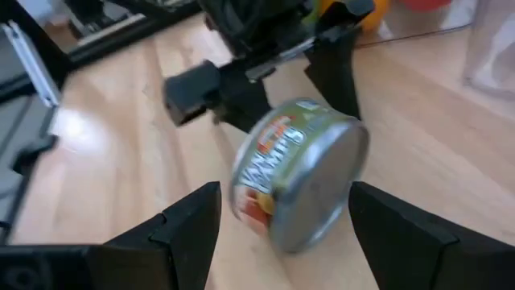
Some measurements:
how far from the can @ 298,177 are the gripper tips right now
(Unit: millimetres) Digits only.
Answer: 10
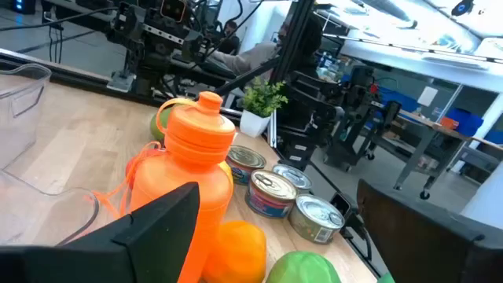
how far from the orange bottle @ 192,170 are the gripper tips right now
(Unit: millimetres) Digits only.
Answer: 83
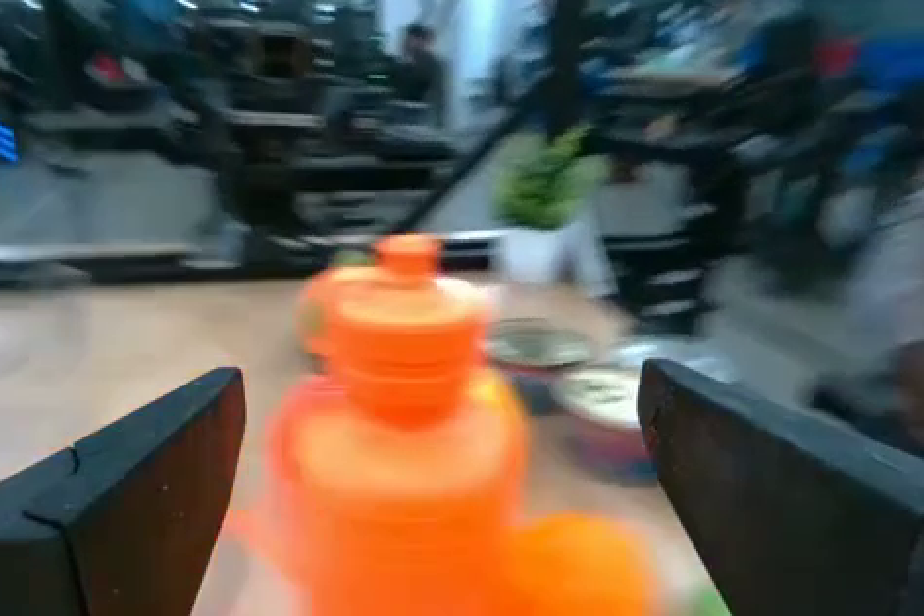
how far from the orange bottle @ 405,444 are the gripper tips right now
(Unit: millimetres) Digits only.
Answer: 82
